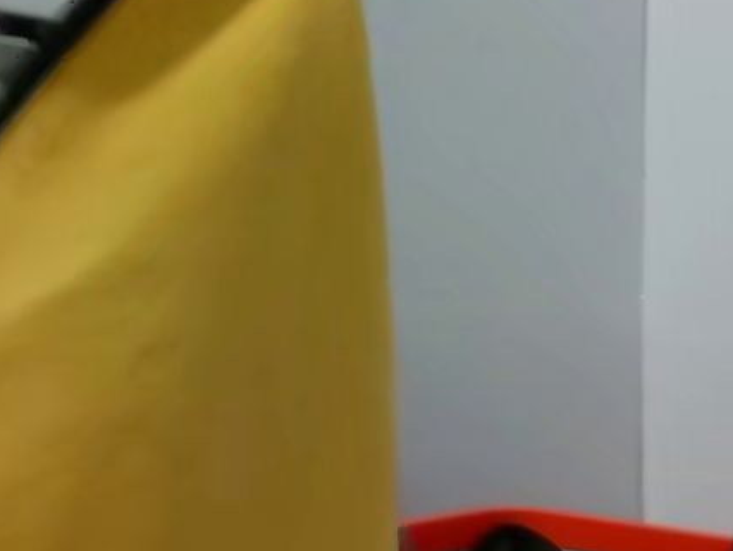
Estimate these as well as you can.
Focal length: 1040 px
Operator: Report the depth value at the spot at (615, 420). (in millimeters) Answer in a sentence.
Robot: The depth of the spot at (615, 420) is 907 mm.
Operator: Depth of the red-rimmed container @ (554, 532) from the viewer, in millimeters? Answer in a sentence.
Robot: The z-distance from the camera to the red-rimmed container @ (554, 532) is 725 mm.
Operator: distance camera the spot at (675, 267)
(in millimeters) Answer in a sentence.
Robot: The range from the camera to the spot at (675, 267) is 892 mm.
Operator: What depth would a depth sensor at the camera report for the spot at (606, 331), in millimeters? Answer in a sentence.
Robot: The spot at (606, 331) is at a depth of 909 mm.
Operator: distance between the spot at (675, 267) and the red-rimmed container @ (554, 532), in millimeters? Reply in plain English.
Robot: Straight-line distance, the spot at (675, 267) to the red-rimmed container @ (554, 532): 279 mm.
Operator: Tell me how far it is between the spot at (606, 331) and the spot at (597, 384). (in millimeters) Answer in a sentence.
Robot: Going straight from the spot at (606, 331) to the spot at (597, 384) covers 46 mm.
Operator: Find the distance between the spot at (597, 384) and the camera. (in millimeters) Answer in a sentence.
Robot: Relative to the camera, the spot at (597, 384) sits at a depth of 905 mm.
